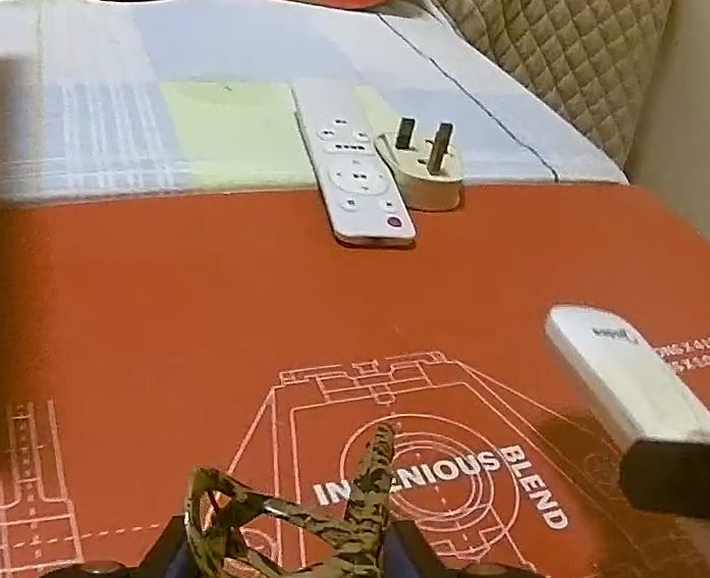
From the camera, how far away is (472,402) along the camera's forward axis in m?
0.28

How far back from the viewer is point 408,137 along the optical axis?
0.40 metres

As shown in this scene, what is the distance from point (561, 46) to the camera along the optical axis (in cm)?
87.6

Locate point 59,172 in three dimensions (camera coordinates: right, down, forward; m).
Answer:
(-0.144, -0.059, 0.352)

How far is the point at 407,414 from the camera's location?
26.9cm

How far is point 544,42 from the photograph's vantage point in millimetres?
864

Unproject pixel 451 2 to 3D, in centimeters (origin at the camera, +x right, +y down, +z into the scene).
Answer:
(10.7, -30.9, 77.9)

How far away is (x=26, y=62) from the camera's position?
45.7cm

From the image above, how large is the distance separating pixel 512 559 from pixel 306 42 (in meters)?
0.45

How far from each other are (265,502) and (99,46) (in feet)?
1.44

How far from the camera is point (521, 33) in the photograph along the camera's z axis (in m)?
0.84

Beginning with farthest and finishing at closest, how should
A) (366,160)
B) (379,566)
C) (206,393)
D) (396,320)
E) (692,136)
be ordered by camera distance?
(692,136)
(366,160)
(396,320)
(206,393)
(379,566)

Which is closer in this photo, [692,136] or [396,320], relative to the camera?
[396,320]

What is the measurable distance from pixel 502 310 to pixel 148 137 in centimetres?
21.0

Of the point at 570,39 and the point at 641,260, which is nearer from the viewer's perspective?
the point at 641,260

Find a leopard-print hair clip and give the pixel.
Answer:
(308, 561)

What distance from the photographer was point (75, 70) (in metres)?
0.46

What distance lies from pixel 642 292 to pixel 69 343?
0.28 m
